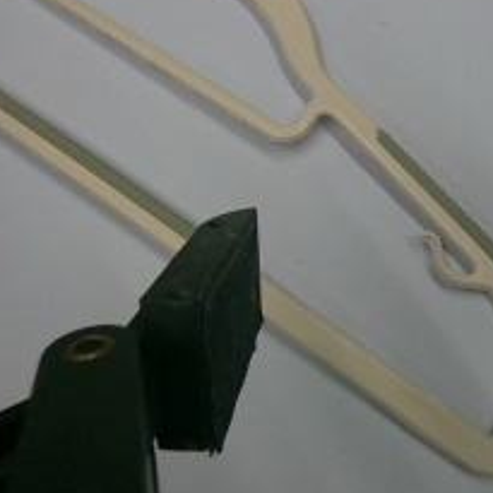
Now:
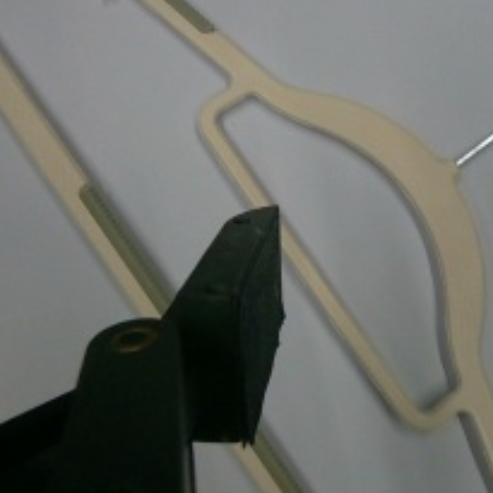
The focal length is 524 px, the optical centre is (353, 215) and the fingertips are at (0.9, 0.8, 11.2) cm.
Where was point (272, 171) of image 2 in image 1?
[109, 4]
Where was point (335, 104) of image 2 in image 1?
out of view
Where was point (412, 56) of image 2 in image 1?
out of view
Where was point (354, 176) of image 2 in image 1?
out of view
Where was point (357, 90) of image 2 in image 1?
out of view
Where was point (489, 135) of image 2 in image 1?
out of view
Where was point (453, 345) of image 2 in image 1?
[296, 65]
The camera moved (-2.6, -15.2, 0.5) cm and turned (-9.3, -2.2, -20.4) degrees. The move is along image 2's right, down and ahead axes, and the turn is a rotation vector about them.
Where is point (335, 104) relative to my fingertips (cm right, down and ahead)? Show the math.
Same point in image 1: out of view, so can't triangulate
Depth ≈ 21.5 cm
Right of the camera = (x - centre x) × depth / focal length = (335 - 353) × 21.5 / 524 = -0.7 cm
Down from the camera = (y - centre y) × depth / focal length = (104 - 215) × 21.5 / 524 = -4.6 cm
Offset = (right, down, depth) - fingertips = (-0.7, -4.6, 21.5) - (0.9, 0.8, 11.2) = (-1.6, -5.4, 10.3) cm
Between the fingers? no
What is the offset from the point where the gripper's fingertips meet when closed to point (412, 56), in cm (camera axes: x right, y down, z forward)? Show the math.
Same point in image 1: out of view, so can't triangulate
Depth ≈ 22.0 cm
Right of the camera = (x - centre x) × depth / focal length = (412 - 353) × 22.0 / 524 = 2.5 cm
Down from the camera = (y - centre y) × depth / focal length = (56 - 215) × 22.0 / 524 = -6.7 cm
Offset = (right, down, depth) - fingertips = (2.5, -6.7, 22.0) - (0.9, 0.8, 11.2) = (1.6, -7.5, 10.8) cm
Between the fingers? no
